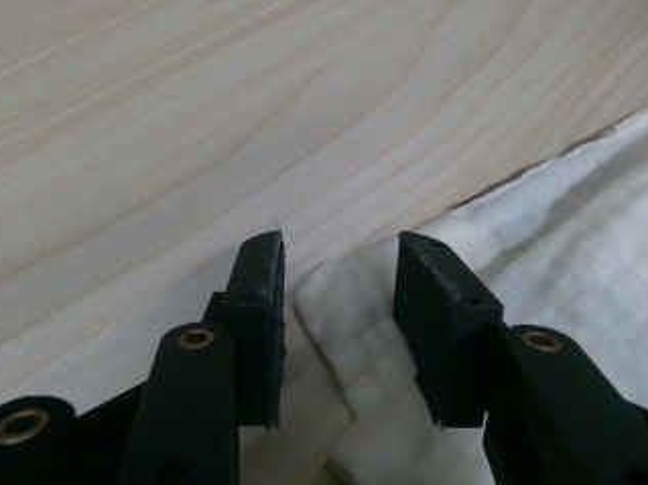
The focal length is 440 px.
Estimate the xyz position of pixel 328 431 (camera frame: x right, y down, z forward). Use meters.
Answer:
(0.001, 0.044, 0.102)

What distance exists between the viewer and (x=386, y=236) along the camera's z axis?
12.2 centimetres

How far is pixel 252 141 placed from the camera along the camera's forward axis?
13.0 centimetres

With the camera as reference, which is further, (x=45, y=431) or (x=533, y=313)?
(x=533, y=313)

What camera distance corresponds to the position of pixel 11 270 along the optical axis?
0.108 metres

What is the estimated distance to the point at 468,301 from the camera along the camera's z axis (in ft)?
0.241

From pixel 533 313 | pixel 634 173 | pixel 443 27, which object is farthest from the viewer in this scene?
pixel 443 27

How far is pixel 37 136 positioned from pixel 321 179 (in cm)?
8.4

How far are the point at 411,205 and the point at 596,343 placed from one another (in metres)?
0.055

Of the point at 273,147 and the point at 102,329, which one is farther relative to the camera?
the point at 273,147

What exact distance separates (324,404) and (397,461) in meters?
0.024

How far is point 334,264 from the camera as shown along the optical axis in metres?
0.114

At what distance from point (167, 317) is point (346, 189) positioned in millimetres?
60

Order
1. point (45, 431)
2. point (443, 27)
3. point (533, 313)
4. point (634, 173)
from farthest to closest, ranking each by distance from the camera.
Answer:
point (443, 27) > point (634, 173) > point (533, 313) > point (45, 431)

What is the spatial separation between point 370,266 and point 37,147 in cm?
10.1

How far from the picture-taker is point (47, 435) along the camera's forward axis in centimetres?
5.3

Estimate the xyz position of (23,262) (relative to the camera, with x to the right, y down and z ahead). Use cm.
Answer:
(-7.7, 0.5, 10.9)

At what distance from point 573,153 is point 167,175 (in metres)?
0.123

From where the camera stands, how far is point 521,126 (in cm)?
14.3

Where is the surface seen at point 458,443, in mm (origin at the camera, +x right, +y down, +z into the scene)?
(26, 39, 86)

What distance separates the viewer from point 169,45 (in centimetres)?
14.1

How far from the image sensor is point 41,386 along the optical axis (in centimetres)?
9.8
